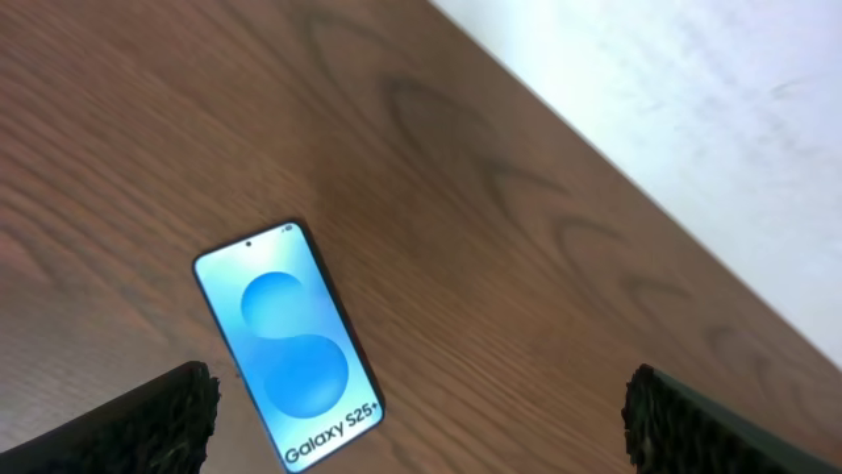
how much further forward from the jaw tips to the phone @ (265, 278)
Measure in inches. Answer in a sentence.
Ignoring sideways offset, the phone @ (265, 278) is ahead of the fingertips along the gripper's axis by 6.9in.
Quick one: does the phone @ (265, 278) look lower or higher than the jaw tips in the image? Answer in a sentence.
The phone @ (265, 278) is higher in the image.
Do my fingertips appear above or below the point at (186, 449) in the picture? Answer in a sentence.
In the picture, the fingertips are above the point at (186, 449).
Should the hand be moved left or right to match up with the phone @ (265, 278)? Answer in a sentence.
With the gripper as reference, the phone @ (265, 278) sits to the left.
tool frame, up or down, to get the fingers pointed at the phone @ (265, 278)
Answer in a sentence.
In the gripper's own frame, the vertical direction toward the phone @ (265, 278) is down.
